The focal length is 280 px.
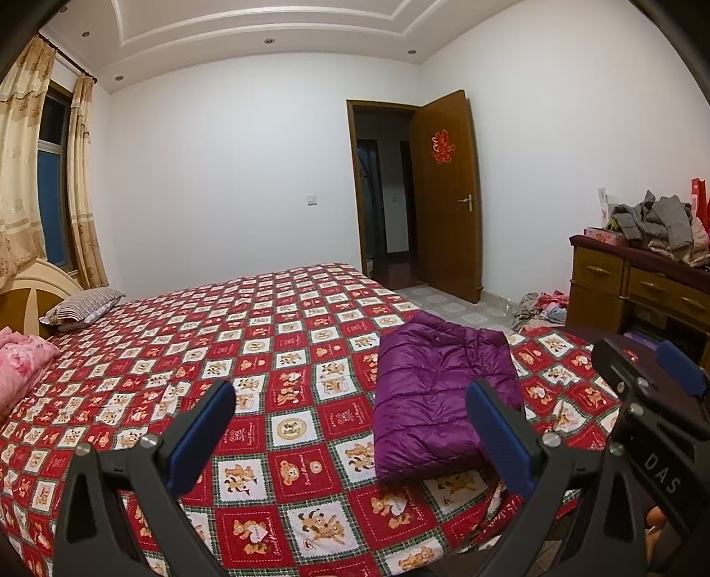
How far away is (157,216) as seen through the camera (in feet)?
7.01

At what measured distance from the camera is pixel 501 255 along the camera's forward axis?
7.307 feet

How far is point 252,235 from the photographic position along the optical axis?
2.51 m

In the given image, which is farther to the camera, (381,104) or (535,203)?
(381,104)

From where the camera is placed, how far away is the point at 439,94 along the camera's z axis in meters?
2.42

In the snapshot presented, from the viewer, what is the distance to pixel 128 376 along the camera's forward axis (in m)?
0.58

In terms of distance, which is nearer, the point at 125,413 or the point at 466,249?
the point at 125,413

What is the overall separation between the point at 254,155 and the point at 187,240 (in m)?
1.03

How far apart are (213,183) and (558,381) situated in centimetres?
277.9

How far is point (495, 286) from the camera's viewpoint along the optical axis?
2.35 m

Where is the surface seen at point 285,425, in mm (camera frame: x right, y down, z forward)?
(-118, 231, 422)

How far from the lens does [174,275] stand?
2.32 m

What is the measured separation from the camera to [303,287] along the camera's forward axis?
1.21 m

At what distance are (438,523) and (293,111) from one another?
2997 millimetres

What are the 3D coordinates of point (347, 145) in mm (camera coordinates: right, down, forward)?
(-73, -1462, 2586)

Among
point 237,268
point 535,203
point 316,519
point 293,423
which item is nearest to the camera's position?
point 316,519

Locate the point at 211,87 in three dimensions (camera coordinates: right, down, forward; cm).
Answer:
(-141.2, -204.9, 199.2)

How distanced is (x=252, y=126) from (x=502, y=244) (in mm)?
2539

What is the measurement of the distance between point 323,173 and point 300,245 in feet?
2.48

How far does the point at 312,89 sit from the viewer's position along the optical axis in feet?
7.62

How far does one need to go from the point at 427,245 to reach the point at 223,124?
2.54 metres

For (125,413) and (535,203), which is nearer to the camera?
(125,413)

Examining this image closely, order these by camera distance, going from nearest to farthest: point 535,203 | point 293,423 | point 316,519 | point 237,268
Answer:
1. point 316,519
2. point 293,423
3. point 535,203
4. point 237,268
